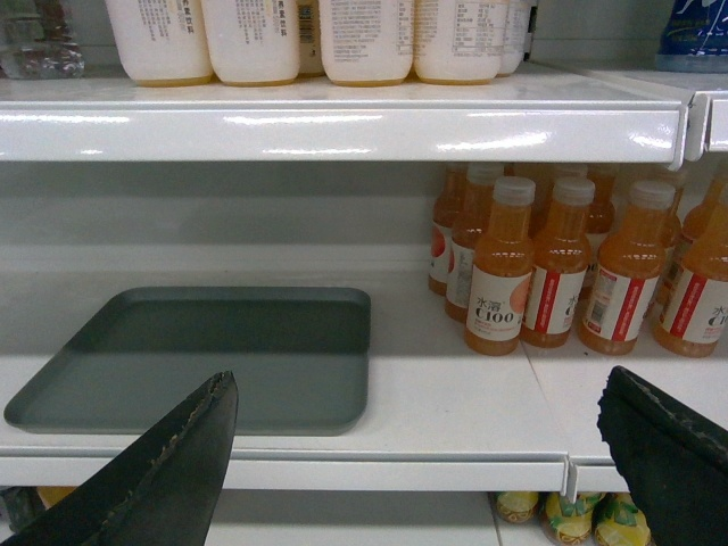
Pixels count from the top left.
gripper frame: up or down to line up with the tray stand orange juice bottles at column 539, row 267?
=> down
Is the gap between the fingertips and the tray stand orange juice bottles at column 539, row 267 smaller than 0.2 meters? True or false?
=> false
